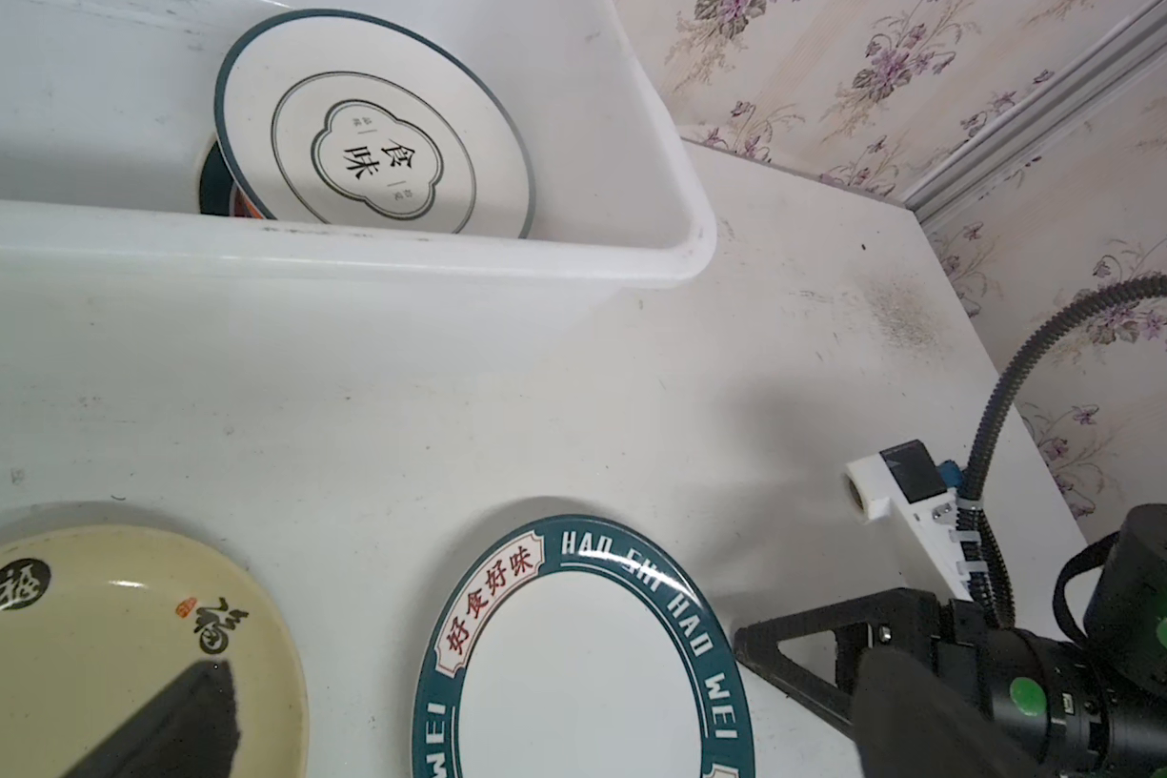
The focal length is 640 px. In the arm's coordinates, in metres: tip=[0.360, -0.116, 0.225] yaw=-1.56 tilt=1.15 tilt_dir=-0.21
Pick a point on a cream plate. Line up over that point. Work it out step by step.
Cream plate: at (364, 133)
Where the gripper would land: (308, 772)
Error right in the image ~ -0.040 m, ignoring height (the point only appears right of the landing spot because of the viewpoint)
Error up in the image ~ 0.285 m
Image right, in the arm's axes = (cos(yaw), sin(yaw)) = (cos(-1.56), sin(-1.56)) = (0.011, -1.000)
Image up, in the arm's axes = (-sin(yaw), cos(yaw)) = (1.000, 0.011)
Move = error right * image right + error up * image up = -0.040 * (0.011, -1.000) + 0.285 * (1.000, 0.011) = (0.285, 0.043) m
Target = tip + move = (0.360, -0.116) + (0.285, 0.043) = (0.645, -0.073) m
Distance to move = sqrt(0.285**2 + 0.043**2) = 0.288 m
Lined up before the move (within 0.02 m)? 0.288 >= 0.02, so no
